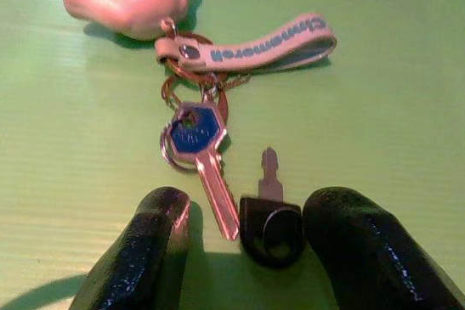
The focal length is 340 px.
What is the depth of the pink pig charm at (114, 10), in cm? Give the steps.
True span ≈ 4.8 cm
Endpoints: (66, 10), (187, 10)
Apparent span = 187 − 66 = 121 px
Distance = focal length × true span ÷ apparent span = 340 × 4.8 ÷ 121 = 13.5 cm
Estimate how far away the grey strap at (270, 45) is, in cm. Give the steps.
True span ≈ 6.2 cm
Endpoints: (177, 61), (334, 35)
Apparent span = √((334 − 177)² + (61 − 35)²) = 159 px
Distance = focal length × true span ÷ apparent span = 340 × 6.2 ÷ 159 = 13.3 cm
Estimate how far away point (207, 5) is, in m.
0.160
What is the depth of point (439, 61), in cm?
15.7
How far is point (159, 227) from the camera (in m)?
0.079
